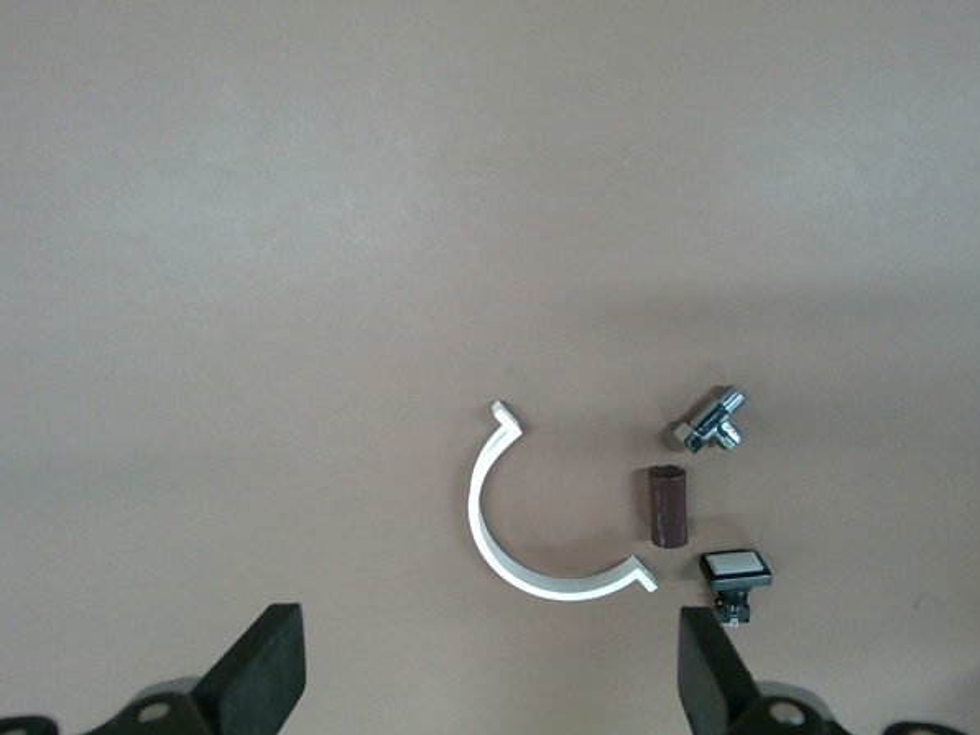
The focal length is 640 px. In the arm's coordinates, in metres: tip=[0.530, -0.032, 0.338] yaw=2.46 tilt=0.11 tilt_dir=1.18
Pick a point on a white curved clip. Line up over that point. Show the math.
White curved clip: at (600, 584)
Where the gripper would land: (504, 397)
Error right in the picture ≈ 0.075 m
Error up in the picture ≈ -0.157 m
Picture right, in the arm's axes = (cos(yaw), sin(yaw)) = (cos(2.46), sin(2.46)) = (-0.777, 0.630)
Picture up, in the arm's axes = (-sin(yaw), cos(yaw)) = (-0.630, -0.777)
Move = error right × picture right + error up × picture up = 0.075 × (-0.777, 0.630) + (-0.157) × (-0.630, -0.777) = (0.041, 0.169) m
New position = tip + move = (0.530, -0.032) + (0.041, 0.169) = (0.571, 0.137) m
Distance to move = √(0.041² + 0.169²) = 0.174 m
Already lined up (within 0.02 m)? 0.174 ≥ 0.02, so no
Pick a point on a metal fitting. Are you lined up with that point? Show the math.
Metal fitting: at (711, 426)
Where the gripper would land: (504, 397)
Error right in the picture ≈ 0.159 m
Error up in the picture ≈ -0.024 m
Picture right, in the arm's axes = (cos(yaw), sin(yaw)) = (cos(2.46), sin(2.46)) = (-0.777, 0.630)
Picture up, in the arm's axes = (-sin(yaw), cos(yaw)) = (-0.630, -0.777)
Move = error right × picture right + error up × picture up = 0.159 × (-0.777, 0.630) + (-0.024) × (-0.630, -0.777) = (-0.108, 0.119) m
New position = tip + move = (0.530, -0.032) + (-0.108, 0.119) = (0.422, 0.087) m
Distance to move = √((-0.108)² + 0.119²) = 0.161 m
Lined up (within 0.02 m)? 0.161 ≥ 0.02, so no
